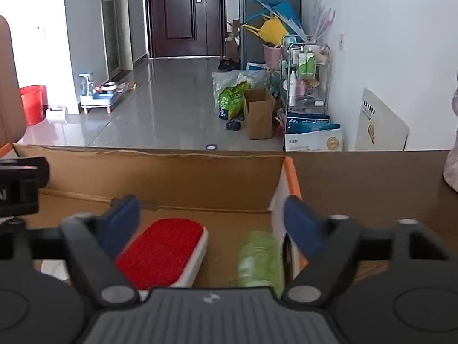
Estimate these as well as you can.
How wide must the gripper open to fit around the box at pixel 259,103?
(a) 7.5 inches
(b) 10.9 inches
a
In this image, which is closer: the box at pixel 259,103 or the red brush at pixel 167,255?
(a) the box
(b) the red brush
b
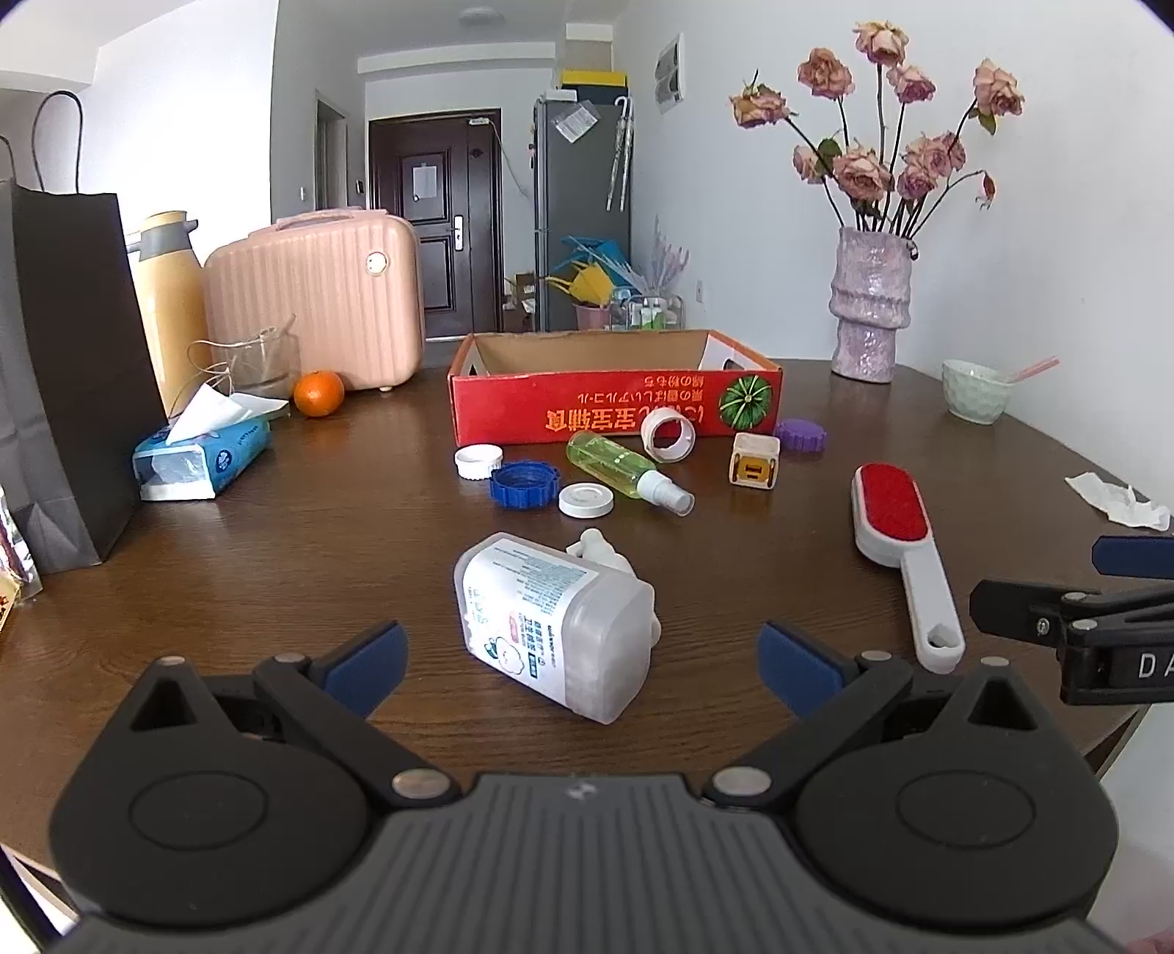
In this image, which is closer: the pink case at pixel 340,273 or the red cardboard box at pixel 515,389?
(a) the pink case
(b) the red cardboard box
b
